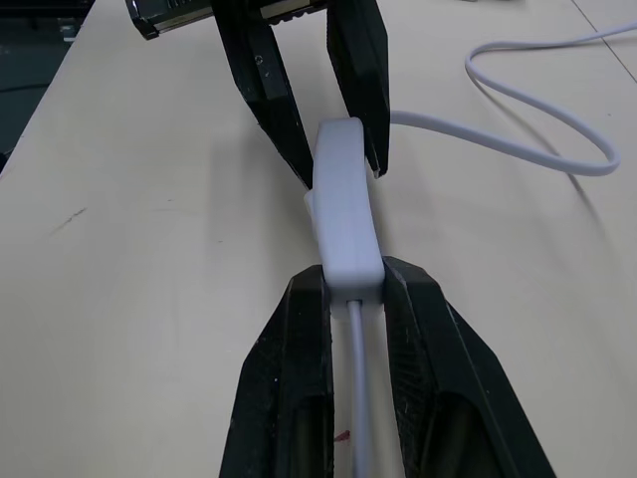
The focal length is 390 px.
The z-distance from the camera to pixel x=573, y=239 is two hundred eight millimetres.
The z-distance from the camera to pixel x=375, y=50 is one hundred twenty-eight millimetres.
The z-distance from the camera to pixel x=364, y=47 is one hundred twenty-eight millimetres.
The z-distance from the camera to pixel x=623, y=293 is one hundred ninety-three millimetres.
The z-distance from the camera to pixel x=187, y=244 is one hundred eighty-three millimetres.
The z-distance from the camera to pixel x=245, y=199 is two hundred one millimetres.
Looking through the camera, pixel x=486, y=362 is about sixty-five millimetres away.
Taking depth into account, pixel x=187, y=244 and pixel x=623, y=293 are two hundred fifteen millimetres apart.
